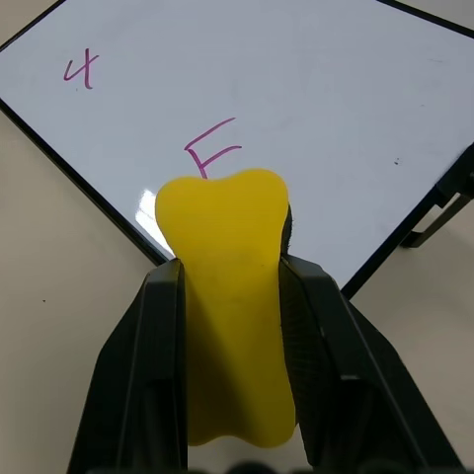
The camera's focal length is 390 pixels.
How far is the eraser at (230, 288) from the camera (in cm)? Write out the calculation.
Real span: about 6.4 cm
Endpoints: (218, 180), (248, 442)
Span in pixels = sqrt((248 - 218)^2 + (442 - 180)^2) = 264 px
Depth = focal length * real span / span in pixels = 390 * 6.4 / 264 = 9.5 cm
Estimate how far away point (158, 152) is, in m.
0.213
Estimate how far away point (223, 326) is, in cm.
9.1
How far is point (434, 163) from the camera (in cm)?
18.1
